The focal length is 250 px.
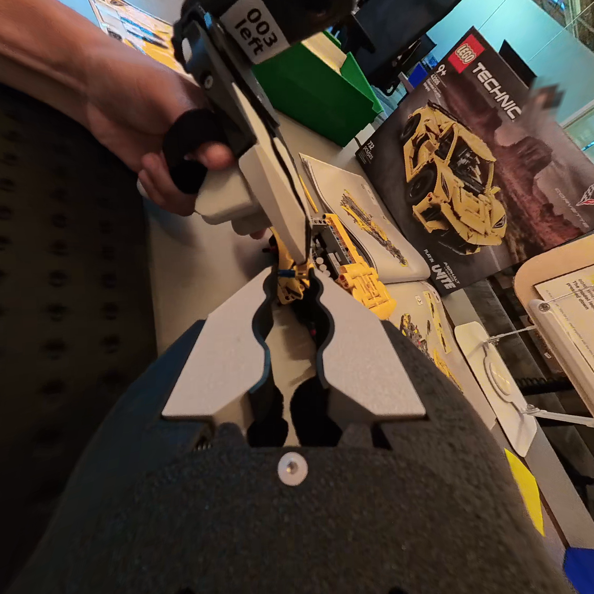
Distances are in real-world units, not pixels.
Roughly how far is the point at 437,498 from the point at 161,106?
0.704ft

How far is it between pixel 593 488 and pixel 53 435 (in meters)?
3.04

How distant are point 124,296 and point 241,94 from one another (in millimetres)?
142

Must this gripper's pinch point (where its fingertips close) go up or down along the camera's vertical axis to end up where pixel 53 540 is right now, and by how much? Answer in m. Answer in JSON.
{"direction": "down", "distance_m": 0.058}

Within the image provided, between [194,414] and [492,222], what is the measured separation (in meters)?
0.55

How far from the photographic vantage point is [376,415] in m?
0.06

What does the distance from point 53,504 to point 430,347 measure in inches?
16.72

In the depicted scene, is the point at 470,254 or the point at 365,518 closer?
the point at 365,518

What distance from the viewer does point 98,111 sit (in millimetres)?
176

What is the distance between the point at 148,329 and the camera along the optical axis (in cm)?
16.7

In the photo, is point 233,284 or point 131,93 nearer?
point 131,93

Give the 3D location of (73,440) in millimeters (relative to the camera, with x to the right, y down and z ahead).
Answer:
(-108, 70, 121)

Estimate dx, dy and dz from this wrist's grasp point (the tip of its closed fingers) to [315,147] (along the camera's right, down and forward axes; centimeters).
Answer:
(3.7, -27.8, 33.6)

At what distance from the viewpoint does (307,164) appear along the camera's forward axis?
0.42 m

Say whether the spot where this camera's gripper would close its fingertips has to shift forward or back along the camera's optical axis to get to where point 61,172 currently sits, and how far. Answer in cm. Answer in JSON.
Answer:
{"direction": "forward", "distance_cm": 2.1}

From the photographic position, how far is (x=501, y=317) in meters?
3.02

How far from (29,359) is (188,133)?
0.465 feet

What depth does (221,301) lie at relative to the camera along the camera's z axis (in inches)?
8.76

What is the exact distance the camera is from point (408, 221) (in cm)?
52.9

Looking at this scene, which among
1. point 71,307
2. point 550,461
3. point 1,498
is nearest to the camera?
point 1,498

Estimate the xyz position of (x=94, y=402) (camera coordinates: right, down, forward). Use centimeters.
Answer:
(-10.7, 5.5, 13.1)

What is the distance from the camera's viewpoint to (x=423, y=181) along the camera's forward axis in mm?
498

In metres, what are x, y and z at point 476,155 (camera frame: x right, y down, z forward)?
(0.314, -0.248, 0.435)

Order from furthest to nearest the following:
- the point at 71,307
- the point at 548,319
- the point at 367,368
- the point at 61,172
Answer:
1. the point at 548,319
2. the point at 61,172
3. the point at 71,307
4. the point at 367,368

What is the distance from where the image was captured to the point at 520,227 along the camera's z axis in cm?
41.2

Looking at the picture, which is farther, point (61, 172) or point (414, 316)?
point (414, 316)

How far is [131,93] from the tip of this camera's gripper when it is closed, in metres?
0.15
